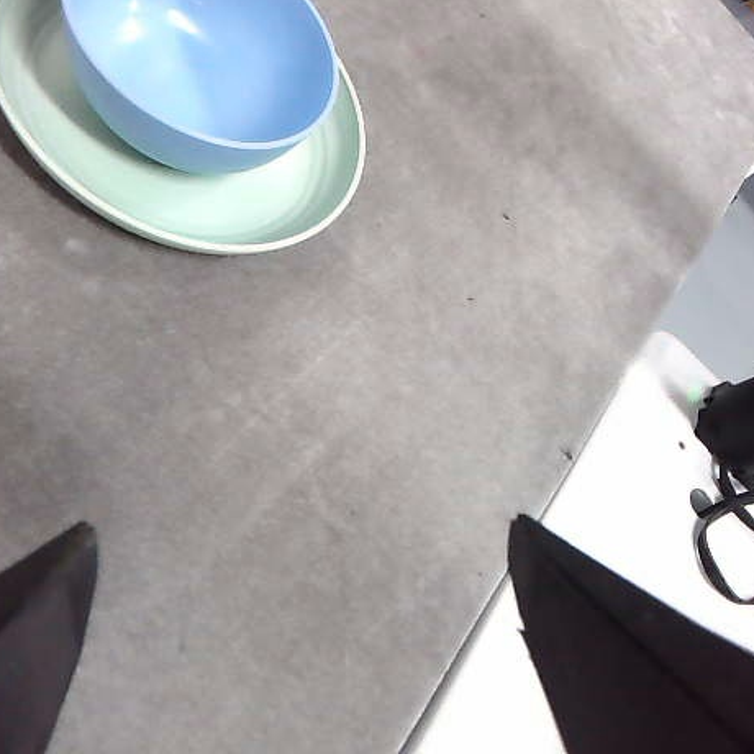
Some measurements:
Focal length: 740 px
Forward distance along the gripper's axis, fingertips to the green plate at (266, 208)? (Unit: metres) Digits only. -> 0.298
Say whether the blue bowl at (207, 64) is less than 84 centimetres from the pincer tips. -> Yes.
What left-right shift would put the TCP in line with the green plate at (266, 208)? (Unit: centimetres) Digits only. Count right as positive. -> -2.2
